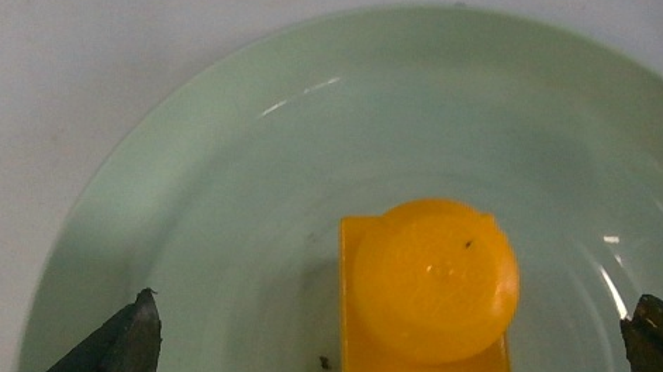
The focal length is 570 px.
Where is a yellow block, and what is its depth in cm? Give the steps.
Position in the image: (432, 369)
Endpoints: (342, 365), (508, 360)
Size in the image = √((508 − 342)² + (365 − 360)²) = 166 px
Physical size ≈ 2.7 cm
Distance from the camera = focal length × physical size ÷ size in the image = 570 × 2.7 ÷ 166 = 9.3 cm
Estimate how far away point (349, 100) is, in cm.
15.8
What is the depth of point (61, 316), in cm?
13.0
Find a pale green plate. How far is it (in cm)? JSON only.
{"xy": [230, 169], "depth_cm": 15.2}
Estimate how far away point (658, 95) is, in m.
0.145
